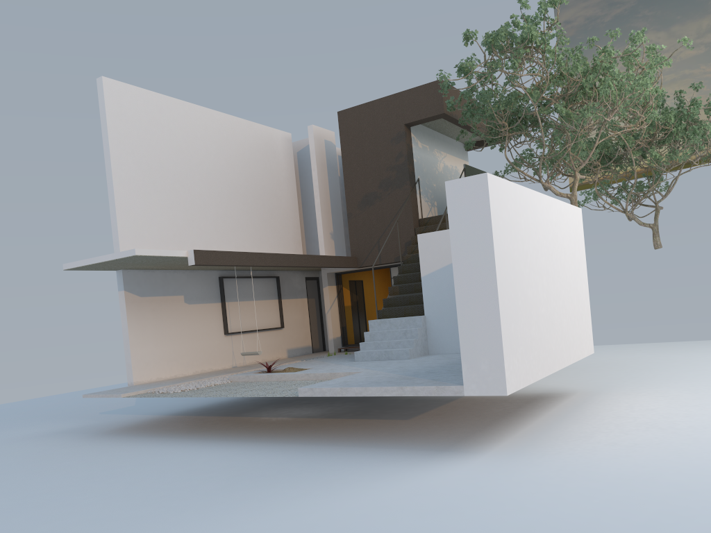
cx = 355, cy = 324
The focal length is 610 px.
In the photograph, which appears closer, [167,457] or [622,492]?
[622,492]

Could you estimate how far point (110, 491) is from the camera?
6.62 metres

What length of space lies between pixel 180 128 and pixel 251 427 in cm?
687

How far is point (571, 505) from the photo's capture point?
4.81 metres

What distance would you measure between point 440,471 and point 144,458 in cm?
420

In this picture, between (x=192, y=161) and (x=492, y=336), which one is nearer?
(x=492, y=336)

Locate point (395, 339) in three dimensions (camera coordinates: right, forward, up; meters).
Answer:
(0.74, 11.38, -0.27)

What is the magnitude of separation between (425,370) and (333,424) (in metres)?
1.71

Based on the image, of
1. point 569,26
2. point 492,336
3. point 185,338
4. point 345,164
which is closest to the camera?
point 492,336

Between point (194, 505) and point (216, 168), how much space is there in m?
9.62

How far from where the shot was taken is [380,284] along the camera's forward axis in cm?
1776

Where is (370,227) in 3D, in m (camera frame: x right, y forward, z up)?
(0.35, 14.41, 2.28)

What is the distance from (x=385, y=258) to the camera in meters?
14.2

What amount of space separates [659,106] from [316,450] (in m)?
14.0

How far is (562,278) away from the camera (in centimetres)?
867

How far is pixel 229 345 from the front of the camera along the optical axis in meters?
13.7

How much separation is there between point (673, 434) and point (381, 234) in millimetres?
8686

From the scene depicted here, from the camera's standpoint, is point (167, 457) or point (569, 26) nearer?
point (167, 457)

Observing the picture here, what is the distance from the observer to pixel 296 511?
5.32 m

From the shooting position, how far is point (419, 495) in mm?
5440

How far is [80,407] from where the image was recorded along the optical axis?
14830 mm

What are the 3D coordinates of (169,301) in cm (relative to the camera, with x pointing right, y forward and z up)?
(-376, 1235, 46)

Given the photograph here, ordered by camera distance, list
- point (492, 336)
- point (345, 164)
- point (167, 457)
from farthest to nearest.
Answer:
point (345, 164)
point (167, 457)
point (492, 336)
